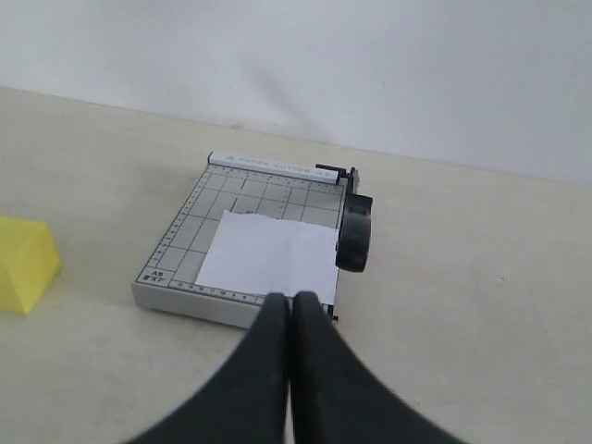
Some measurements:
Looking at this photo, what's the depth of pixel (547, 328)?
45.1 cm.
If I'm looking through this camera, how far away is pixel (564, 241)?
55.6 cm.
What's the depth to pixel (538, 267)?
51.8 cm.
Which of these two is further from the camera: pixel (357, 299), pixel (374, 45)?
Pixel (374, 45).
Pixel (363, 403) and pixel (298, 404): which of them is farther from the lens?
Pixel (298, 404).
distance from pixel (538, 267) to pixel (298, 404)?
50.8 cm.
